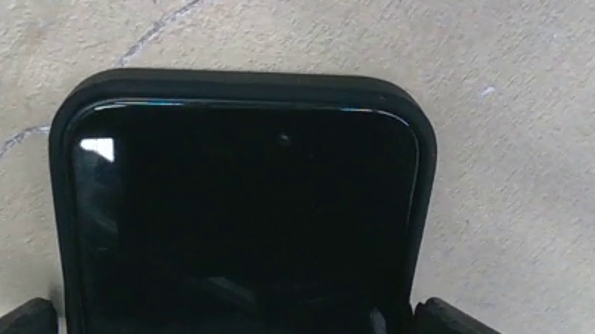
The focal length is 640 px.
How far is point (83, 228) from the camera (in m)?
0.131
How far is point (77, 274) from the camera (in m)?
0.137
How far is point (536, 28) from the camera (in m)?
0.125
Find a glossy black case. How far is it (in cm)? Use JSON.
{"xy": [275, 90], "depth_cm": 12.2}
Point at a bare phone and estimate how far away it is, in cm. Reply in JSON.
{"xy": [241, 179], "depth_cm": 12.7}
